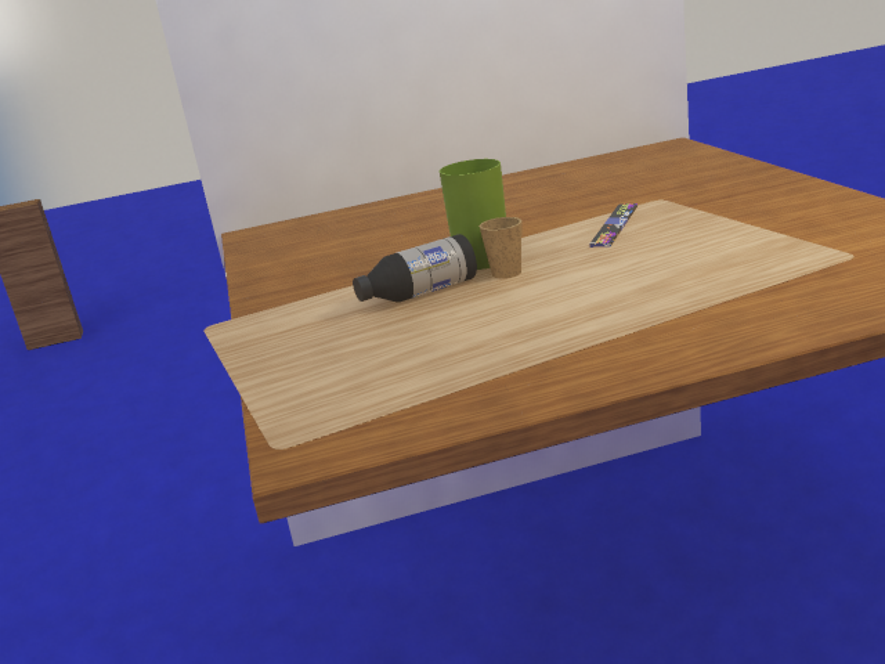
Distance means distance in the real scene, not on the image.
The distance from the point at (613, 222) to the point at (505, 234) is 9 inches.
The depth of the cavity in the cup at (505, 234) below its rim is 2 inches.
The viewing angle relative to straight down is 67 degrees.
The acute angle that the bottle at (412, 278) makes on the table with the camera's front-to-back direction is 66 degrees.
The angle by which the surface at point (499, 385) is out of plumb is 89 degrees.
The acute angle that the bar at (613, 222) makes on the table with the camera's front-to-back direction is 26 degrees.
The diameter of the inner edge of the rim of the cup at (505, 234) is 2 inches.
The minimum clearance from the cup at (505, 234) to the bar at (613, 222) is 4 inches.
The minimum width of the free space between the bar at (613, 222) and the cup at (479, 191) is 4 inches.
